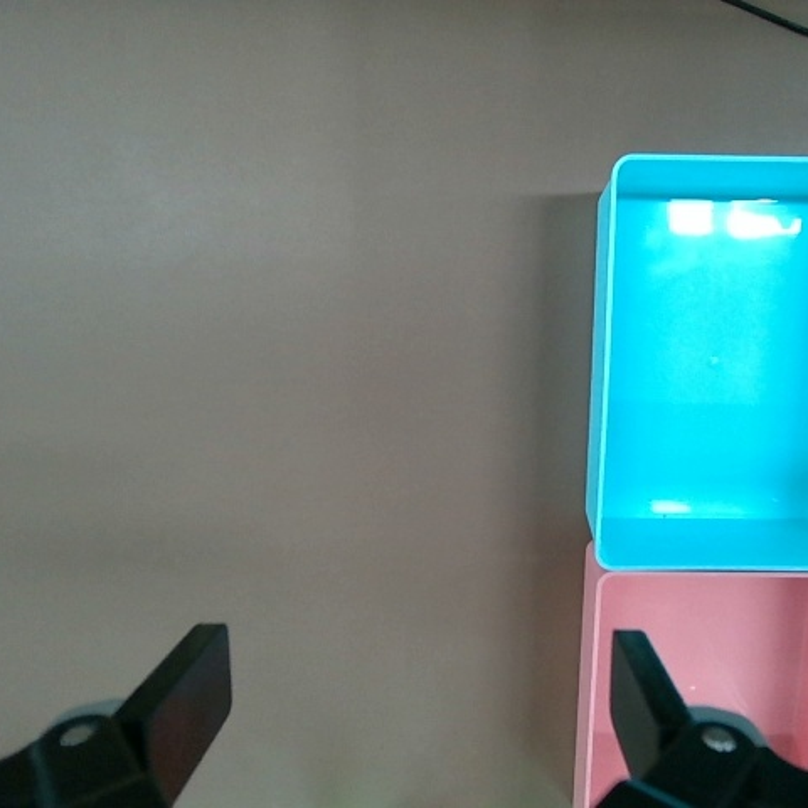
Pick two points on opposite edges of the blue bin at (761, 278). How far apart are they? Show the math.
True span ≈ 32.1 cm
Edge pixels: (752, 567), (769, 157)
Span in the image = √((769 − 752)² + (567 − 157)²) = 410 px
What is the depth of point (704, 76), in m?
0.56
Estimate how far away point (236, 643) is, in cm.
64.4
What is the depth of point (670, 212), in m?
0.58
